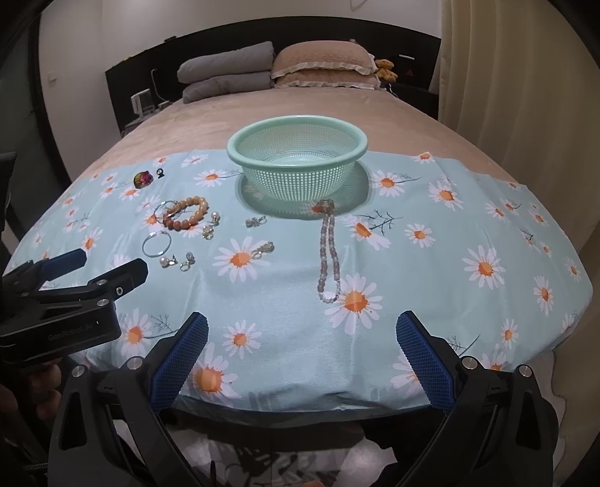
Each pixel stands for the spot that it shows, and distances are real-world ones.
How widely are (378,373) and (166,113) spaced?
4.831ft

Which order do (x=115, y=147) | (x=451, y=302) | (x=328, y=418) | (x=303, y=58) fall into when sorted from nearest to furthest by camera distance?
(x=328, y=418) < (x=451, y=302) < (x=115, y=147) < (x=303, y=58)

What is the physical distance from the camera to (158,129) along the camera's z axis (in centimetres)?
76.7

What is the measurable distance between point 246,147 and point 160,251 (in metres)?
0.22

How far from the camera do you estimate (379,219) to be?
0.30m

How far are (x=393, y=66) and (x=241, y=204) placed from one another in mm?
1877

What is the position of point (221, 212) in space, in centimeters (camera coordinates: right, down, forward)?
(-11.3, -4.5, 32.3)

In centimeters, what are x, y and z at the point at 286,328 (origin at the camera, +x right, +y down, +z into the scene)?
(-1.3, 7.9, 20.7)

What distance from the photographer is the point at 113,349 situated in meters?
0.19

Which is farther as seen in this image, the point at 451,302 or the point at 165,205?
the point at 165,205

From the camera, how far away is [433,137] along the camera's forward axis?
0.57m

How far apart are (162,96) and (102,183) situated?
1.65 meters

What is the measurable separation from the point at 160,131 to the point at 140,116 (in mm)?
1142

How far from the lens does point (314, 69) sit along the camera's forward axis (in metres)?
1.20

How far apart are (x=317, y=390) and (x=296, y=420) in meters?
0.05

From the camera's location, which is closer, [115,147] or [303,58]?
[115,147]

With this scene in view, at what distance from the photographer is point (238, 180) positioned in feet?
1.25

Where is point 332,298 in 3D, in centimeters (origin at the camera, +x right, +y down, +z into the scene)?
(3.2, 5.4, 22.4)

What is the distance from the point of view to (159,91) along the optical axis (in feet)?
4.72

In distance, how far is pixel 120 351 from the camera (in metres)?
0.19

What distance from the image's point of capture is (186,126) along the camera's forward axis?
0.70 m

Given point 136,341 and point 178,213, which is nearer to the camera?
point 136,341

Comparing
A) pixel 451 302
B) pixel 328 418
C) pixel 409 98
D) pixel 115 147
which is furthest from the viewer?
pixel 409 98
